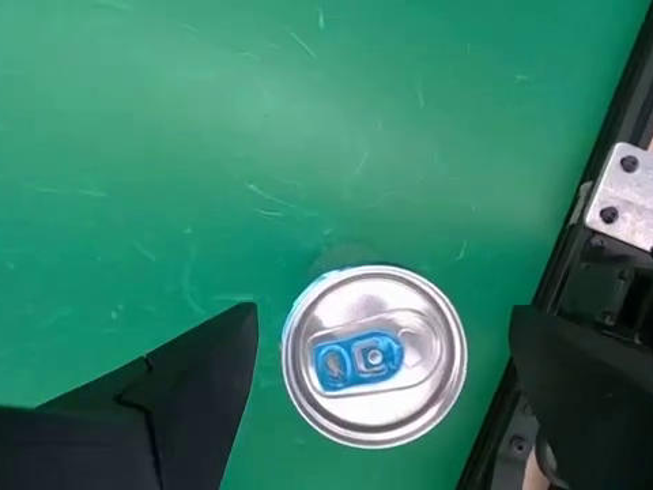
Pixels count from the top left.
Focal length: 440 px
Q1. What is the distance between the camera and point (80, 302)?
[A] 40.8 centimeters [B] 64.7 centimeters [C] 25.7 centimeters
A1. C

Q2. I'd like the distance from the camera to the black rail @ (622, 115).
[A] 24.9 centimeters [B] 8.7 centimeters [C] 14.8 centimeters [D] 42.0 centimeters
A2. A

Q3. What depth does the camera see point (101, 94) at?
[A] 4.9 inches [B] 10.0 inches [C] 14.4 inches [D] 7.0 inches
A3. B

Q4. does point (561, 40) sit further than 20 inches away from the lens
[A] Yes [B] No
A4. B

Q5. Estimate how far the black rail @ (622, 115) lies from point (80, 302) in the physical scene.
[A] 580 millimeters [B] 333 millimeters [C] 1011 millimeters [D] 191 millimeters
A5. B

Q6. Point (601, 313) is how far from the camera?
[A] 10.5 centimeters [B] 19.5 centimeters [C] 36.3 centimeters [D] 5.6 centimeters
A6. B

